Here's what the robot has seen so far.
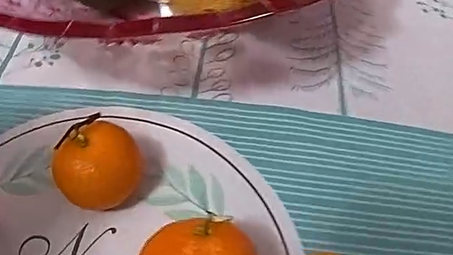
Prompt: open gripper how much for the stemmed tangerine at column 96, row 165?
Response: 4 centimeters

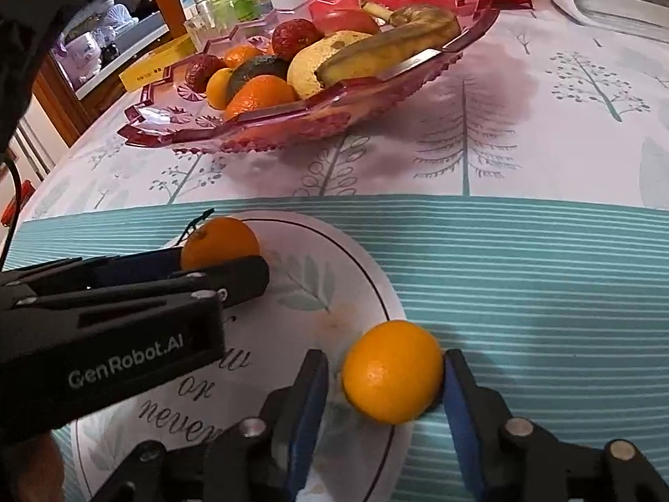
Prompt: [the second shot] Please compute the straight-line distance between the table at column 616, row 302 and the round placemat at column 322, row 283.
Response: 13 centimeters

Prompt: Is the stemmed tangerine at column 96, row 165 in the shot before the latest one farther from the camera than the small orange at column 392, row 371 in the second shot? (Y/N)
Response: Y

